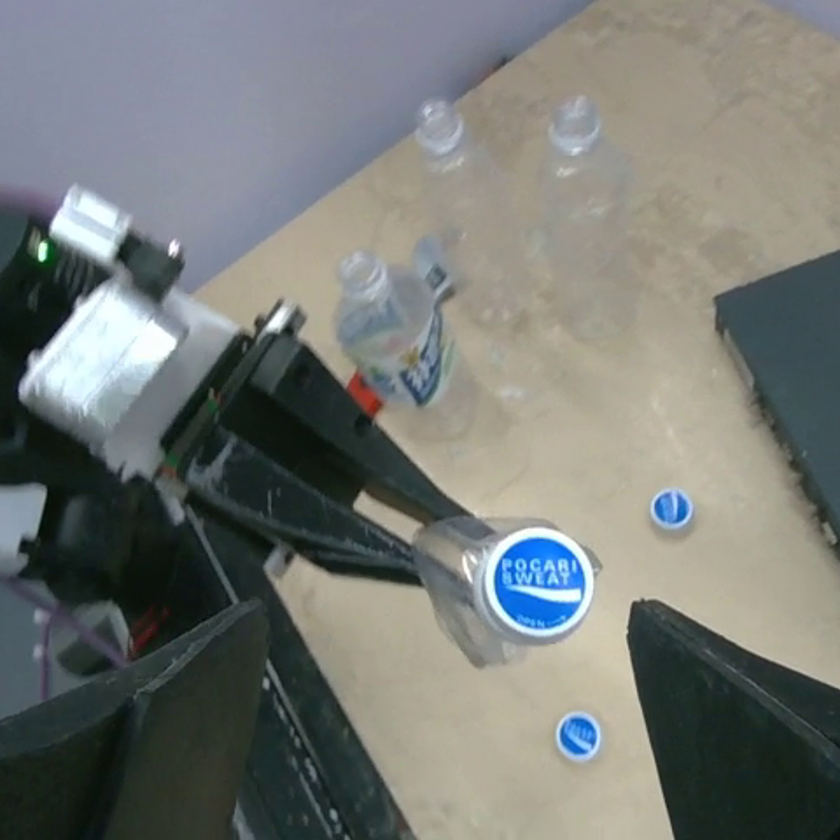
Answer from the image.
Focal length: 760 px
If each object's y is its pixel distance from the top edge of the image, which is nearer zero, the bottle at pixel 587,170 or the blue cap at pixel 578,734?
the bottle
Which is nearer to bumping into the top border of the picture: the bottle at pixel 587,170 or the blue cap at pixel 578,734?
the bottle
